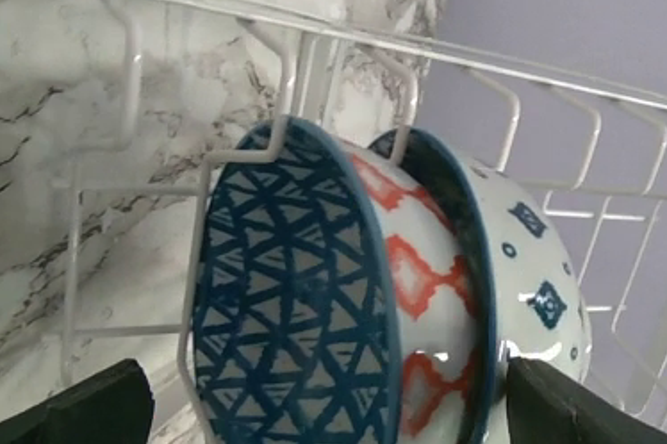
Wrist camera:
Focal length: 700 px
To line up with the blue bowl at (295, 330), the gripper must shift left.
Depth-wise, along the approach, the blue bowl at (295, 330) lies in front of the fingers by 4.4 cm.
